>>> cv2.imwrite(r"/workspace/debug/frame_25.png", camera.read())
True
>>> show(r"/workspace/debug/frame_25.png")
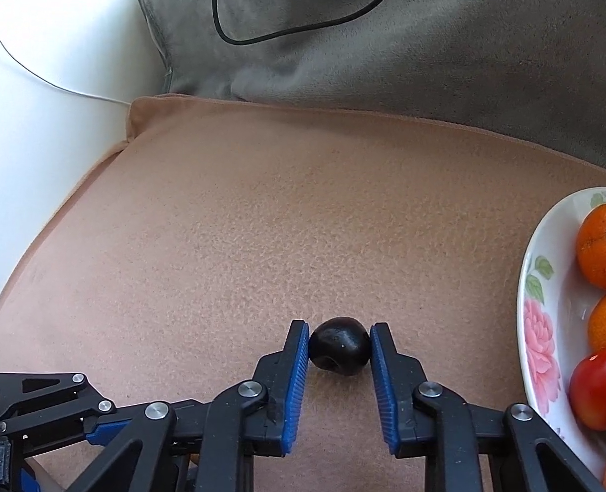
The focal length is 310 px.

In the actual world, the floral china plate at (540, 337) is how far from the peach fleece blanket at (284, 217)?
Roughly 15.4 centimeters in a straight line.
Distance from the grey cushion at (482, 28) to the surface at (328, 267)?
~16.3 centimeters
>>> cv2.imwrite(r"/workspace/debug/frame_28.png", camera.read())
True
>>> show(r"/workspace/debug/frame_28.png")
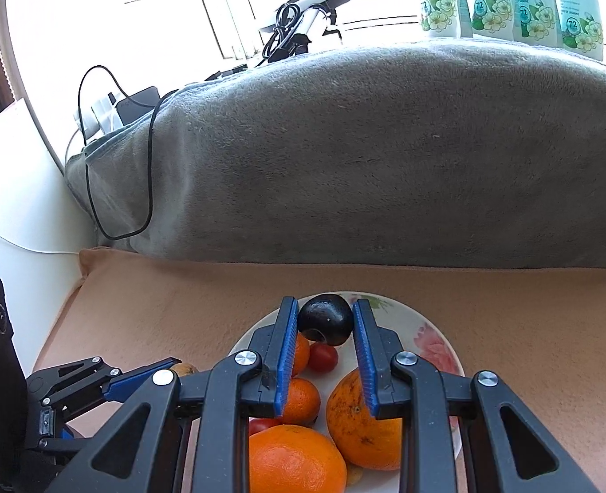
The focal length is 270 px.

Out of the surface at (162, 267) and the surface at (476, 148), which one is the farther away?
The surface at (162, 267) is further.
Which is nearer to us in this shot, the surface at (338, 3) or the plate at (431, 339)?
The plate at (431, 339), it seems.
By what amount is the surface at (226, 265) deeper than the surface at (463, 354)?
Looks like 14.5 centimeters.
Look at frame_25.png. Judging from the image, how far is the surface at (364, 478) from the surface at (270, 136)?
It's about 25.3 centimeters.
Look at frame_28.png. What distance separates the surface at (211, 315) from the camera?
Looks like 27.4 centimeters.
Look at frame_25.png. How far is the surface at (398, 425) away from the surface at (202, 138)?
Around 30.1 centimeters, point to point.
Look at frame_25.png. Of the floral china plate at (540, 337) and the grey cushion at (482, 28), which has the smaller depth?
The floral china plate is closest.
